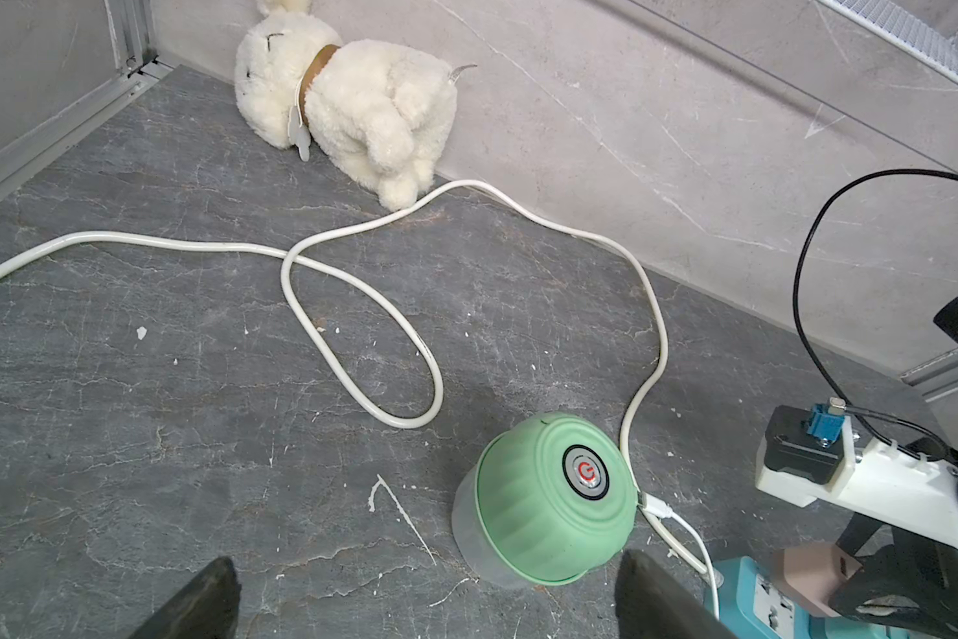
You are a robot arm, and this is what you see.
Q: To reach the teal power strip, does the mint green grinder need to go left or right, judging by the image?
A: Right
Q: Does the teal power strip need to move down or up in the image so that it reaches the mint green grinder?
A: Up
